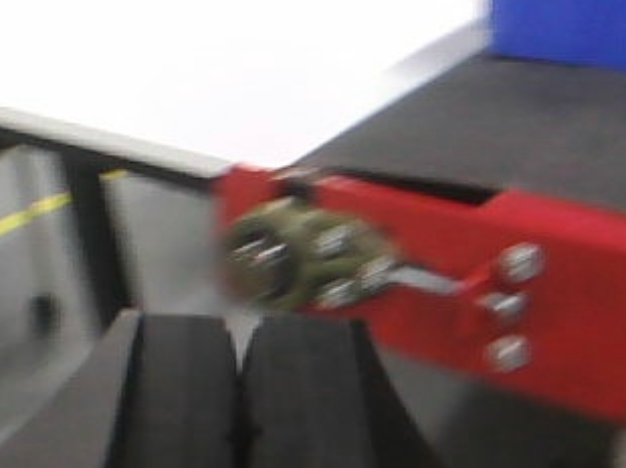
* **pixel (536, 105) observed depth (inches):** 30
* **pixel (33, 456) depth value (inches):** 4
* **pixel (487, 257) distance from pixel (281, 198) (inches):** 5
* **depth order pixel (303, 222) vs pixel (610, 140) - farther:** pixel (610, 140)
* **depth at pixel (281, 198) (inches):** 24
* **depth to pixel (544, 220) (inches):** 22
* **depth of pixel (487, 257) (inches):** 22
